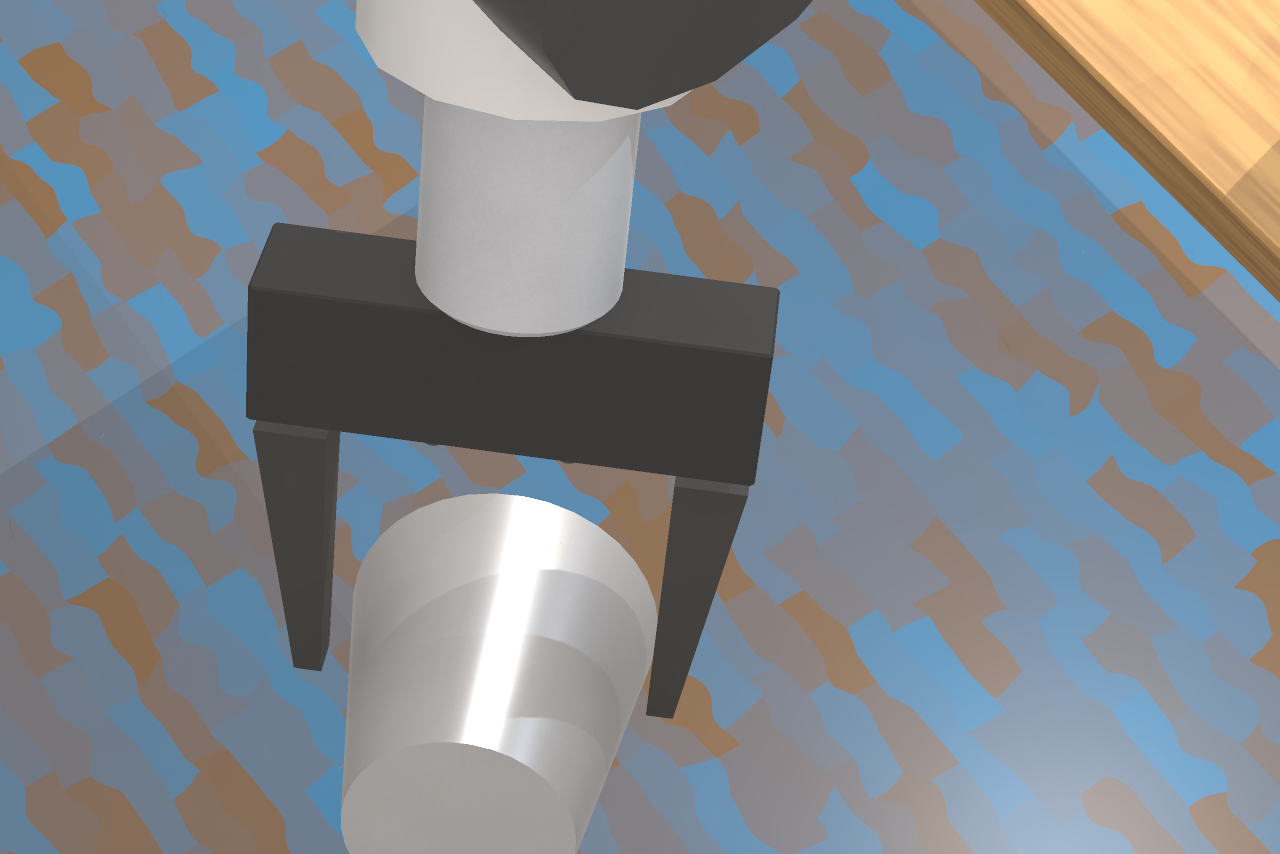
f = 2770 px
Q: Let me know whether the cup at 489,678 is farther from the camera than 0.5 m.
A: yes
Q: ok so the surface at 931,297 and the surface at 690,506, which one is further away from the camera in this shot
A: Between the surface at 931,297 and the surface at 690,506, the one lying at greater depth is the surface at 931,297.
Q: What is the direct line distance between the cup at 489,678 and the surface at 1213,538?
A: The distance from the cup at 489,678 to the surface at 1213,538 is 1.26 m.
